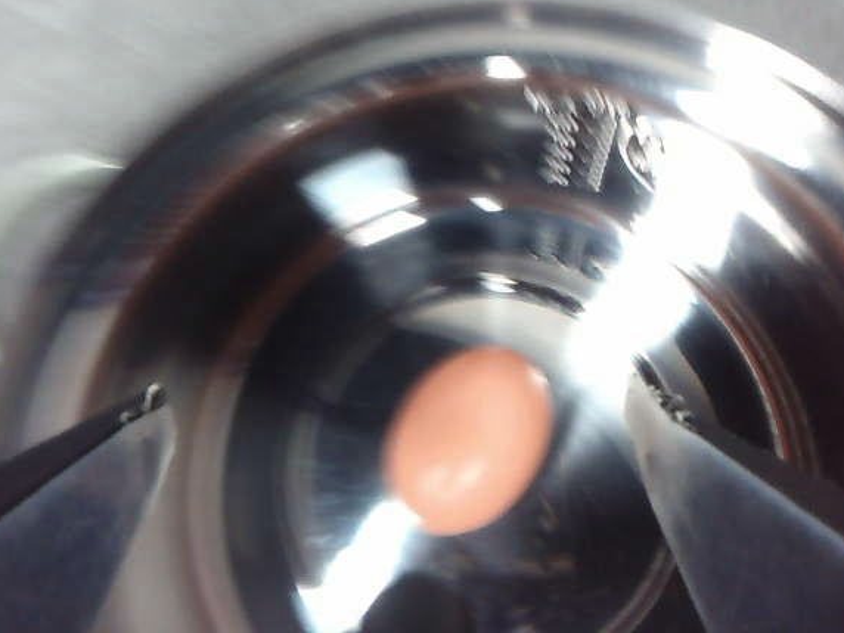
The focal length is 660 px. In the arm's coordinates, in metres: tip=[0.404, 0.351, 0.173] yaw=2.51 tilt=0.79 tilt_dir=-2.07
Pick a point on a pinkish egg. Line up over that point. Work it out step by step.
Pinkish egg: at (468, 438)
Spot straight below the gripper: (430, 452)
Offset right in the picture ~ 0.011 m
Offset up in the picture ~ 0.003 m
Picture right, in the arm's axes = (cos(yaw), sin(yaw)) = (cos(2.51), sin(2.51)) = (-0.807, 0.590)
Picture up, in the arm's axes = (-sin(yaw), cos(yaw)) = (-0.590, -0.807)
Move = offset right * picture right + offset up * picture up = 0.011 * (-0.807, 0.590) + 0.003 * (-0.590, -0.807) = (-0.011, 0.004) m
New position = tip + move = (0.404, 0.351) + (-0.011, 0.004) = (0.393, 0.355) m
Length of the move = sqrt((-0.011)**2 + 0.004**2) = 0.012 m
Lined up before the move (within 0.02 m)? 0.012 < 0.02, so yes
